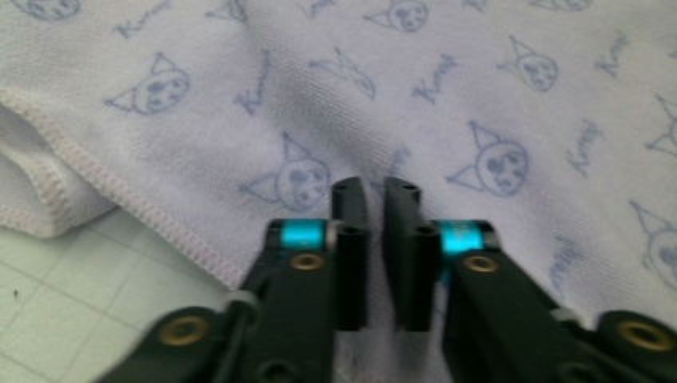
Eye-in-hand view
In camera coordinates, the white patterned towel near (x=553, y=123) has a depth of 13.6 centimetres.
